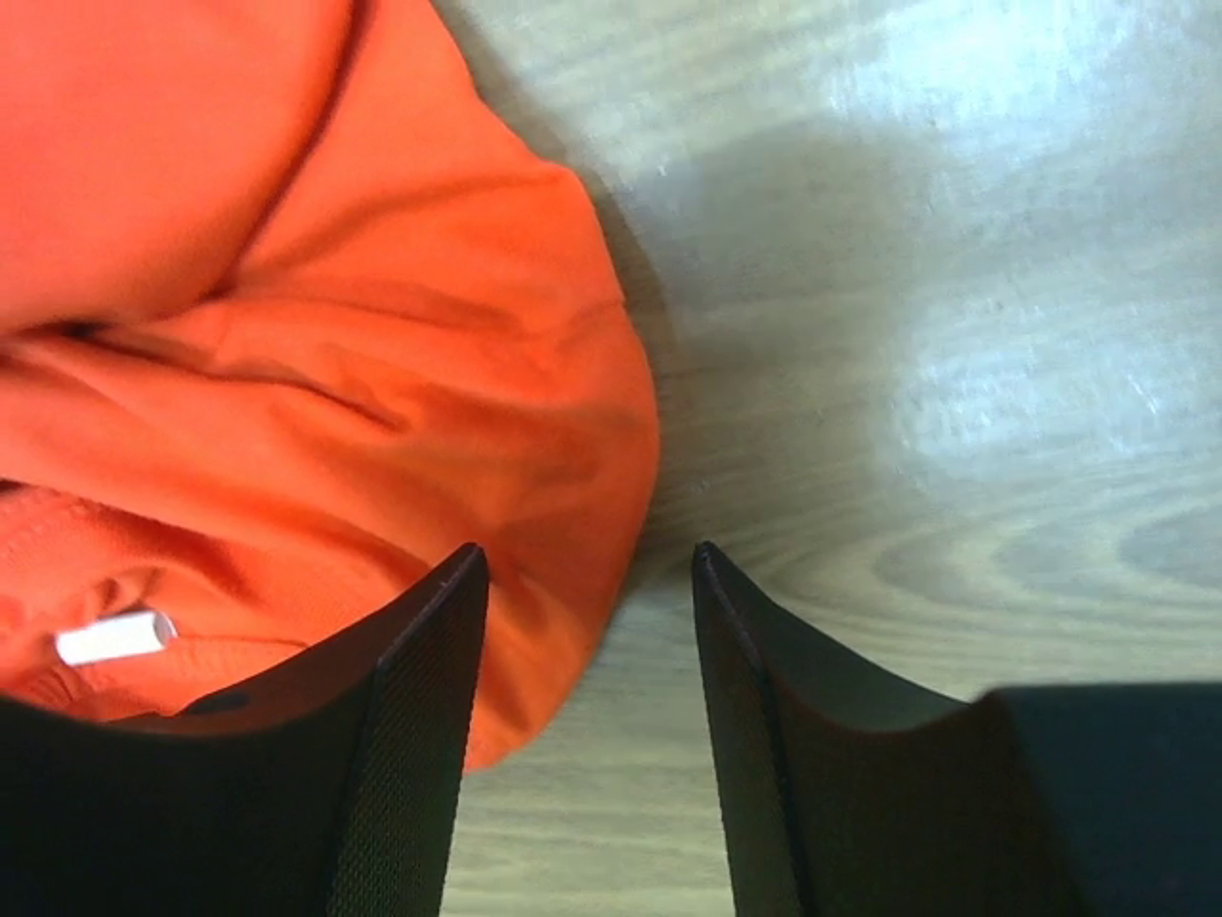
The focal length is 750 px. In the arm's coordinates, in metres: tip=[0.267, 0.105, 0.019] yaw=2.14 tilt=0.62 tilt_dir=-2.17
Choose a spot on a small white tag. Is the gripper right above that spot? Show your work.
Small white tag: at (115, 637)
Where the gripper would land: (589, 556)
Gap right in the picture ≈ -0.126 m
Gap up in the picture ≈ -0.036 m
Picture right, in the arm's axes = (cos(yaw), sin(yaw)) = (cos(2.14), sin(2.14)) = (-0.539, 0.842)
Picture up, in the arm's axes = (-sin(yaw), cos(yaw)) = (-0.842, -0.539)
Move = gap right × picture right + gap up × picture up = -0.126 × (-0.539, 0.842) + (-0.036) × (-0.842, -0.539) = (0.098, -0.087) m
New position = tip + move = (0.267, 0.105) + (0.098, -0.087) = (0.365, 0.018) m
Distance to move = √(0.098² + (-0.087)²) = 0.131 m
Lined up (within 0.02 m)? 0.131 ≥ 0.02, so no
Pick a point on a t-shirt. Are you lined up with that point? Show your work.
T-shirt: at (289, 383)
Where the gripper would land: (589, 556)
Gap right in the picture ≈ -0.055 m
Gap up in the picture ≈ 0.035 m
Picture right, in the arm's axes = (cos(yaw), sin(yaw)) = (cos(2.14), sin(2.14)) = (-0.539, 0.842)
Picture up, in the arm's axes = (-sin(yaw), cos(yaw)) = (-0.842, -0.539)
Move = gap right × picture right + gap up × picture up = -0.055 × (-0.539, 0.842) + 0.035 × (-0.842, -0.539) = (0.000, -0.065) m
New position = tip + move = (0.267, 0.105) + (0.000, -0.065) = (0.267, 0.040) m
Distance to move = √(0.000² + (-0.065)²) = 0.065 m
Lined up (within 0.02 m)? 0.065 ≥ 0.02, so no
